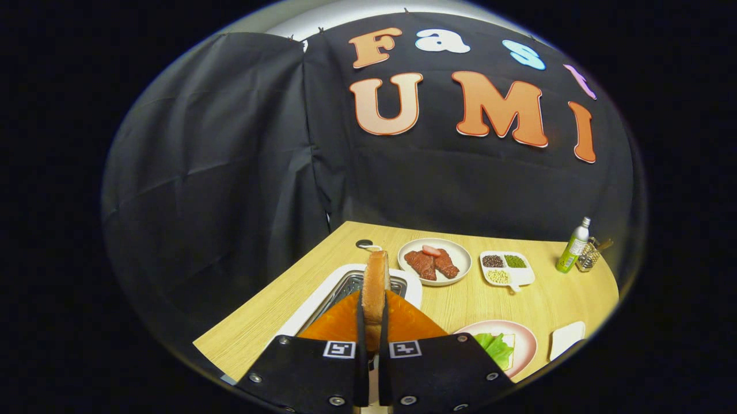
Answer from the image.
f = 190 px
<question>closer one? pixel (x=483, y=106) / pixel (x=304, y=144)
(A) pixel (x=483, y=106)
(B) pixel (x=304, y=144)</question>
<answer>A</answer>
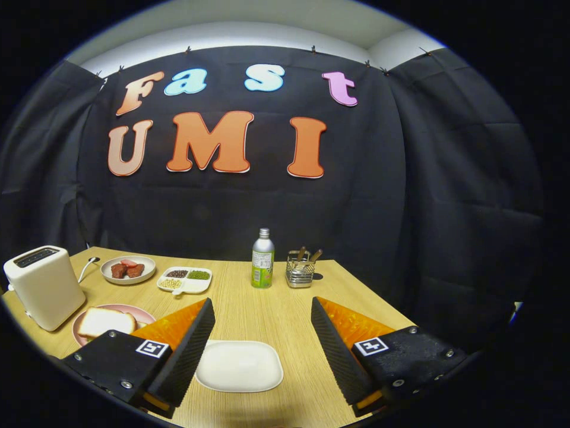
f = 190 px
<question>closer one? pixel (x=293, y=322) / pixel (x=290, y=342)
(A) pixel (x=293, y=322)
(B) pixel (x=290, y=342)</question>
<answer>B</answer>
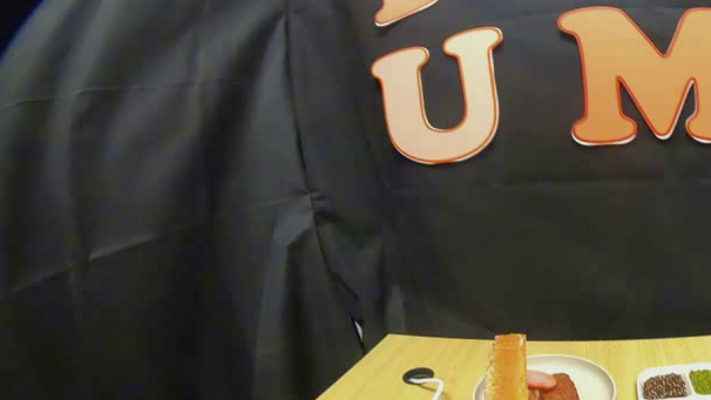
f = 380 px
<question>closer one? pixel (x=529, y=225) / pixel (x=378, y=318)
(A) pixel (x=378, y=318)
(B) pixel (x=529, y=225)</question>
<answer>B</answer>
